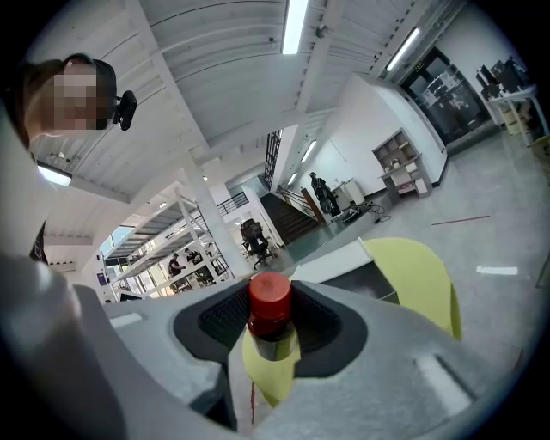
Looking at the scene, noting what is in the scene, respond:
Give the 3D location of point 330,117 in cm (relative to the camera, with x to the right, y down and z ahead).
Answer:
(158.6, -276.7, 289.4)

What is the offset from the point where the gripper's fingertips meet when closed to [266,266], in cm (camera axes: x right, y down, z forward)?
(-12.3, 100.8, 259.3)

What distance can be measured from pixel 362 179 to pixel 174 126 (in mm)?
4249

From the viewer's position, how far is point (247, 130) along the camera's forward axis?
214.6cm

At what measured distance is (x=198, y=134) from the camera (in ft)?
5.340

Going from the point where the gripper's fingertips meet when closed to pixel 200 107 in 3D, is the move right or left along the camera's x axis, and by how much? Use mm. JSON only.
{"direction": "left", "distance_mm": 1010}

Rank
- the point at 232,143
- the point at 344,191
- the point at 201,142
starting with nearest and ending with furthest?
the point at 201,142, the point at 232,143, the point at 344,191

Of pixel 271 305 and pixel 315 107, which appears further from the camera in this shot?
pixel 315 107

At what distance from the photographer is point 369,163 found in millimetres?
2675

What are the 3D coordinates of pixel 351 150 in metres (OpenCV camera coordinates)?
(2.106, -1.783, 2.939)

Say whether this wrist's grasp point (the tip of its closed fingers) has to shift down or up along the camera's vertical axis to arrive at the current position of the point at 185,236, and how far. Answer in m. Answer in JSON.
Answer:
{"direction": "down", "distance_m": 0.195}

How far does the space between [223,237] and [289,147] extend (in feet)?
9.878

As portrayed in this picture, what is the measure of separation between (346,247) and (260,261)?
321.5 cm

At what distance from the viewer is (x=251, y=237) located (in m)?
3.046

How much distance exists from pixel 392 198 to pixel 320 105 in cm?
269.1

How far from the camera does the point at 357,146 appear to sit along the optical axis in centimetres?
270.5

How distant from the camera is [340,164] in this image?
3.560m

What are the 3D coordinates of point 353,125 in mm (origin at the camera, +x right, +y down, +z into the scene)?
(1952, -2241, 2458)

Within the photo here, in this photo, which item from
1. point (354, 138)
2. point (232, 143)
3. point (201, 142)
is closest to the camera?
point (201, 142)

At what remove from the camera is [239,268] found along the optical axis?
71.07 inches

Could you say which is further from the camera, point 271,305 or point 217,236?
point 217,236

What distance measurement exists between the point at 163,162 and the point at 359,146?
13.999 feet

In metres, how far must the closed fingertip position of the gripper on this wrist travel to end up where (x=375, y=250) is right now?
0.452

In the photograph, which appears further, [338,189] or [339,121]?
[338,189]

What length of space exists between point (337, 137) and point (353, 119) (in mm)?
766

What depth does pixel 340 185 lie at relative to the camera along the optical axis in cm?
382.4

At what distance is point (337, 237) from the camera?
6.983ft
